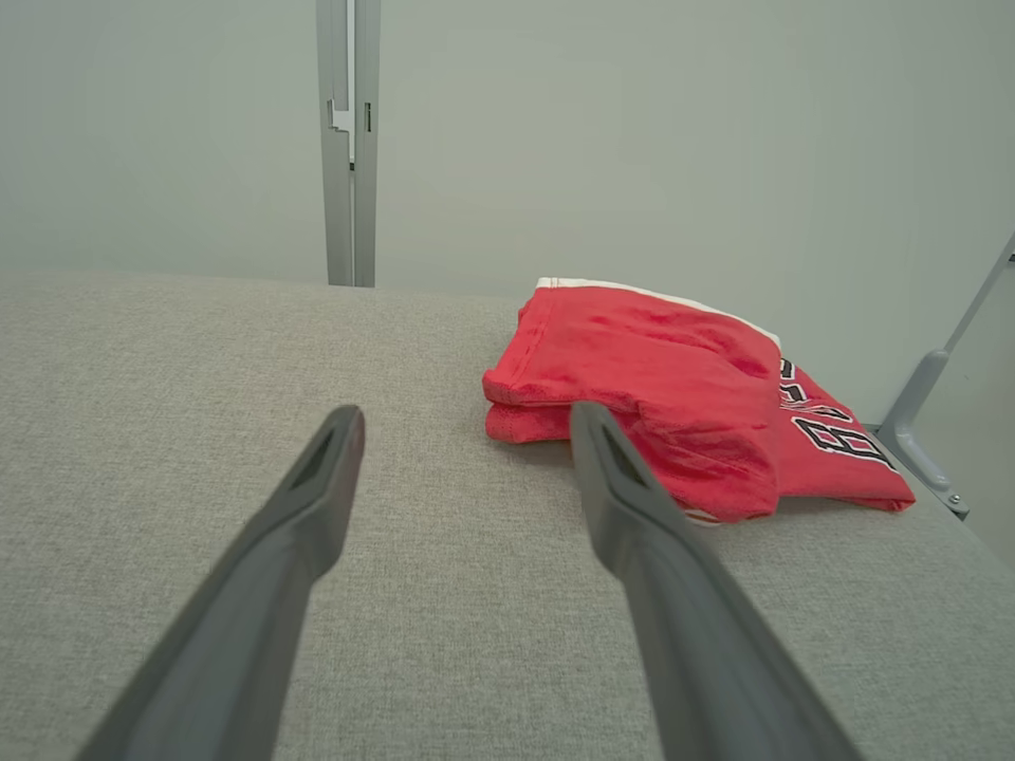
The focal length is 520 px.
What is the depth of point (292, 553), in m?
0.075
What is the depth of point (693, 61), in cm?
60.6
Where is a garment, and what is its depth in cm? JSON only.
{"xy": [670, 392], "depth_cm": 24.6}
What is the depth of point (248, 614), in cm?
6.5
